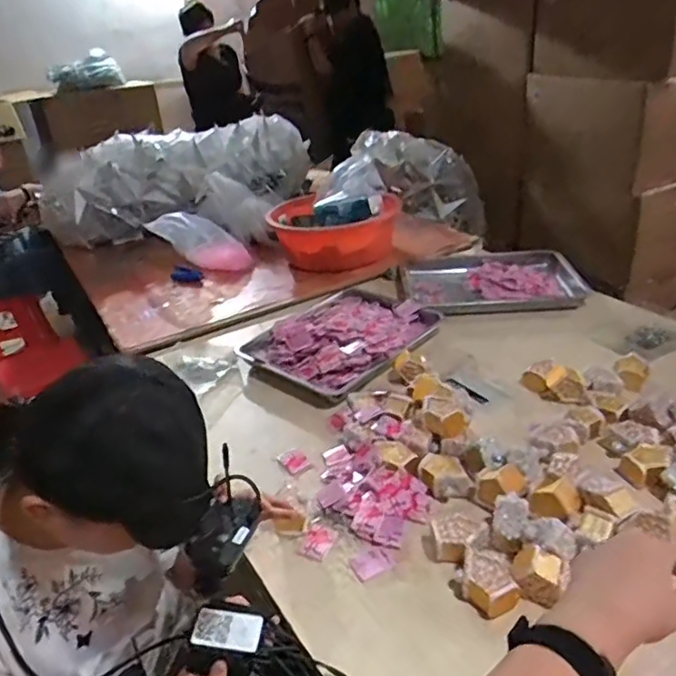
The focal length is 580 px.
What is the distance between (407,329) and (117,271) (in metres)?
1.36

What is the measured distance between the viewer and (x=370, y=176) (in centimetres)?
192.3

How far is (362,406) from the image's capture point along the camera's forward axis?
44.93 inches

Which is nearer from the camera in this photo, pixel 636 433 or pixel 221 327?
pixel 636 433

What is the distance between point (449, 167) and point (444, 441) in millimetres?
1556

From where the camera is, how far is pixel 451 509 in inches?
38.47

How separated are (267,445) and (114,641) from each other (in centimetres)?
42.8

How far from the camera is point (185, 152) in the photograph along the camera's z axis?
7.308 feet

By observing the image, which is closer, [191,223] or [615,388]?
[615,388]

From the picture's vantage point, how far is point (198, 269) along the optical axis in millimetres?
1892

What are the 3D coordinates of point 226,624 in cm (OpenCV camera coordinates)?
(-13.9, 35.8, 73.0)

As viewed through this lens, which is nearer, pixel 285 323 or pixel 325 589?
pixel 325 589

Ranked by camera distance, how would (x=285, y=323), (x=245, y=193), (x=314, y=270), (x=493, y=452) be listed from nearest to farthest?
(x=493, y=452) → (x=285, y=323) → (x=314, y=270) → (x=245, y=193)

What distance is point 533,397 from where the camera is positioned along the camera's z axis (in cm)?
123.2

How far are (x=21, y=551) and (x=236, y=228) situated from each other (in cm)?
159.6

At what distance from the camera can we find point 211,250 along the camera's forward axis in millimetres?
1852

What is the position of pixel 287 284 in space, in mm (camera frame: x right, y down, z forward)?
(-152, -160, 1762)

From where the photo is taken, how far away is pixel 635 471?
0.97 m

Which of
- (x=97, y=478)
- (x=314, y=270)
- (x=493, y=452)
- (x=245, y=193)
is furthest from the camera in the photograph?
(x=245, y=193)

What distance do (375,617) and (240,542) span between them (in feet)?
0.93

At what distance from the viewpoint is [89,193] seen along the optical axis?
83.25 inches

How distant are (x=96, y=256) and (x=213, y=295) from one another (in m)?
0.73

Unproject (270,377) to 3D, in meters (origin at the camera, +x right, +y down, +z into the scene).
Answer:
(-0.152, 0.089, 1.316)
